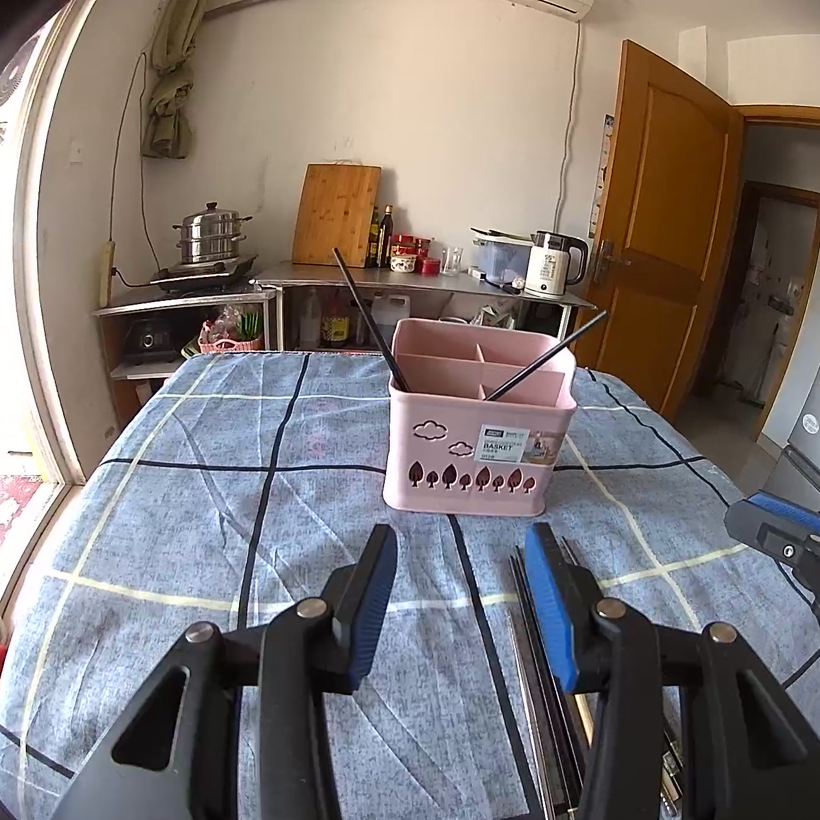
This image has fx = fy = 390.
If the gripper is at the image centre, which way, right or left, must it move in the image to reach the white kettle?
Answer:
Right
Sharing only one half of the picture, left or right, which half would mostly show the white kettle?
Answer:
Right
